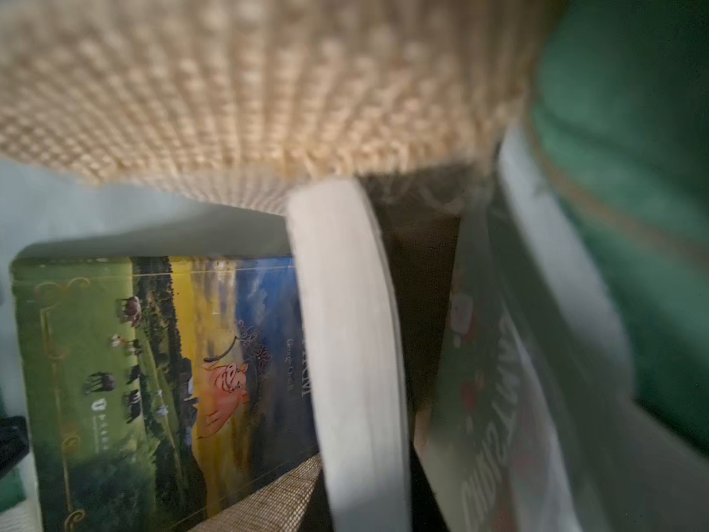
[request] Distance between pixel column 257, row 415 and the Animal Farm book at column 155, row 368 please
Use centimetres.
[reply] I get 7 cm.
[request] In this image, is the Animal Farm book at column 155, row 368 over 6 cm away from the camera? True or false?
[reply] True
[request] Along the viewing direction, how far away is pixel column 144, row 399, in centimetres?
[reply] It's 14 cm away.
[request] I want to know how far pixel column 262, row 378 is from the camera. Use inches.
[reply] It's about 7 in away.
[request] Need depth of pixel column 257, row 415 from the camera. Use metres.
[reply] That's 0.18 m.
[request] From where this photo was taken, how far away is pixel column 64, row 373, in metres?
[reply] It's roughly 0.13 m from the lens.
